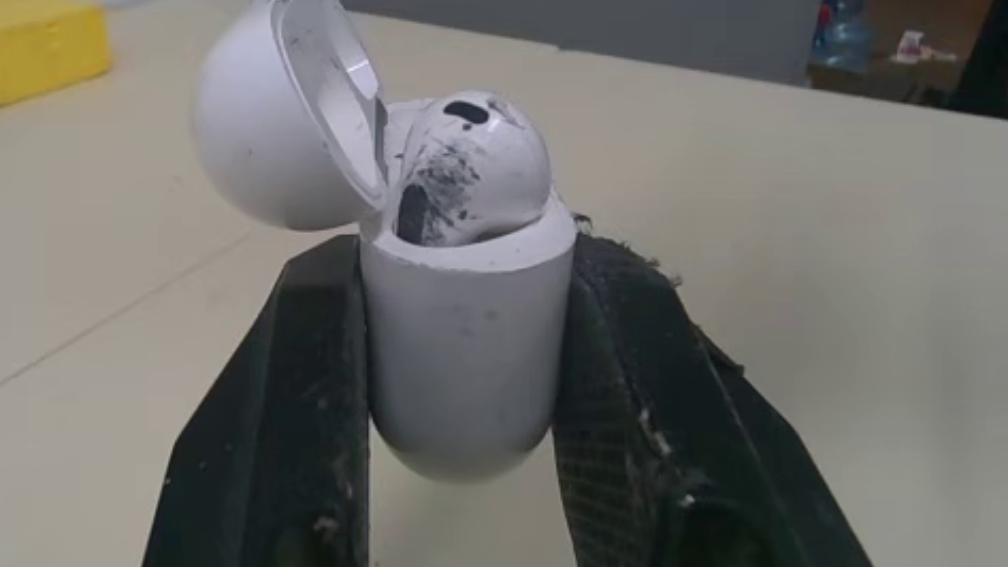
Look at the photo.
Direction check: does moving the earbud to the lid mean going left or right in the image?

left

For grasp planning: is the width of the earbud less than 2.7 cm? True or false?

true

